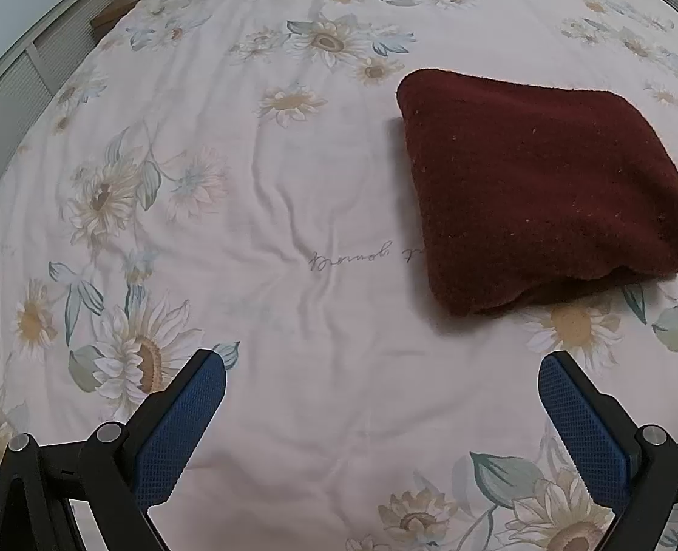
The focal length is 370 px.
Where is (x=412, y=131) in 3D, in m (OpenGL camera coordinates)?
(0.061, 0.121, -0.295)

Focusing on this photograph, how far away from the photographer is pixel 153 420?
7.5cm

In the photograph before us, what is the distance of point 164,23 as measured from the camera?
618mm

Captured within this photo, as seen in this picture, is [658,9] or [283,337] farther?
[658,9]

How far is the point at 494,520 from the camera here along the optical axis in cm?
20.6

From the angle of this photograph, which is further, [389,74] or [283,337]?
[389,74]

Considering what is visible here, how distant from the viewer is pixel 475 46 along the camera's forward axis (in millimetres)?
425

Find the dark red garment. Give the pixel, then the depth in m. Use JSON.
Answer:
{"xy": [547, 193], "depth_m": 0.230}

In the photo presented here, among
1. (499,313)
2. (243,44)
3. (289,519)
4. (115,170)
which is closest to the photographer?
(289,519)

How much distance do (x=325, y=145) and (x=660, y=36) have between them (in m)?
0.782

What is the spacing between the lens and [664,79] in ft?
1.213

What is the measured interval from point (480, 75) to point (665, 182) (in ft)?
0.880

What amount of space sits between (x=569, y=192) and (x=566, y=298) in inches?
3.53

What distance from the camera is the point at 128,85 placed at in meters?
0.496

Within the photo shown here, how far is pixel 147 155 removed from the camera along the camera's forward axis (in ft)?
1.289

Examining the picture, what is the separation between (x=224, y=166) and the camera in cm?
36.6

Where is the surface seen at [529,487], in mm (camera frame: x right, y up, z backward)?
(129, -156, -211)

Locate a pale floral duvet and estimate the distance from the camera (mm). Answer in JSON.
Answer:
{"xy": [316, 175], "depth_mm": 348}

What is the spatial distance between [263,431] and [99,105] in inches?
22.35
